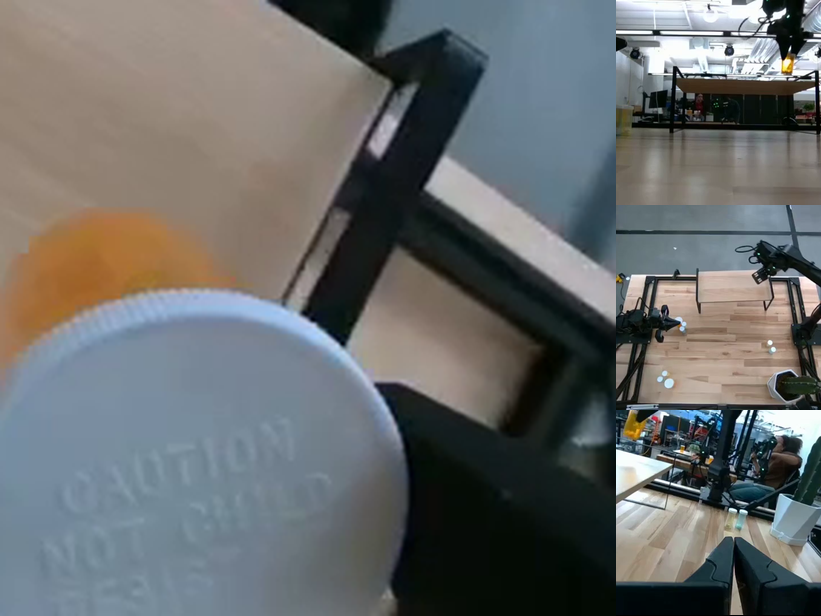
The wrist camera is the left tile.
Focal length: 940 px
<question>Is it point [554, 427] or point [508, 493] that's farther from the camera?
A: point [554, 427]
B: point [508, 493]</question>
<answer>A: point [554, 427]</answer>
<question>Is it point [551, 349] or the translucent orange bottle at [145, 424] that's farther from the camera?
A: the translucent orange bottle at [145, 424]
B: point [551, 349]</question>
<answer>B: point [551, 349]</answer>
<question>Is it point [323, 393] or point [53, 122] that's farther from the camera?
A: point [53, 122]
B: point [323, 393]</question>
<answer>A: point [53, 122]</answer>
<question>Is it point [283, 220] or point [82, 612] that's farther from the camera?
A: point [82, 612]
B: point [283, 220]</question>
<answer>B: point [283, 220]</answer>
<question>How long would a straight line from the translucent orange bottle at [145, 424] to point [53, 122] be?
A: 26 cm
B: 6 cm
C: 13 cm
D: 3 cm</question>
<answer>C: 13 cm</answer>
